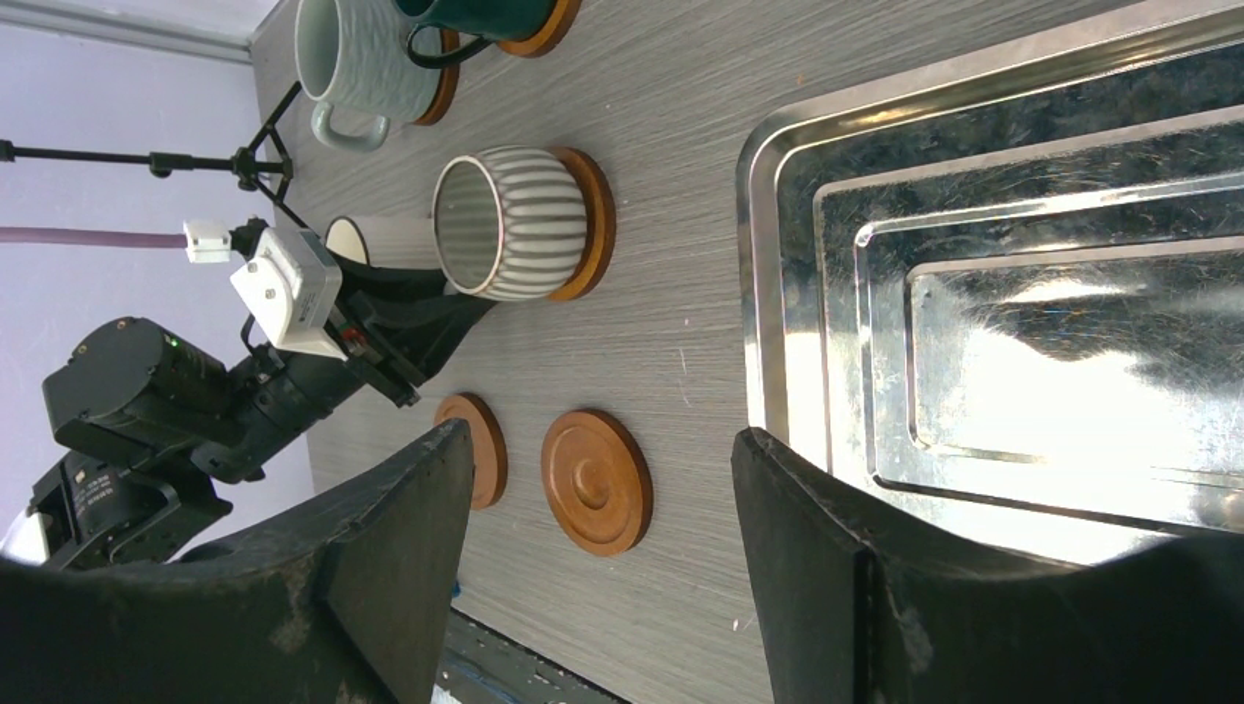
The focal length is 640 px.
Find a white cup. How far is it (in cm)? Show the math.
Position in the image: (360, 74)
Edge pixels: (299, 76), (439, 76)
Apparent size = 439 − 299 = 140 px
True size ≈ 11.6 cm
Distance = focal length × true size ÷ apparent size = 640 × 11.6 ÷ 140 = 53.0 cm
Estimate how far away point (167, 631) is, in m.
0.049
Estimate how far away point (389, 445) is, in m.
0.728
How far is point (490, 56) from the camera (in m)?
0.496
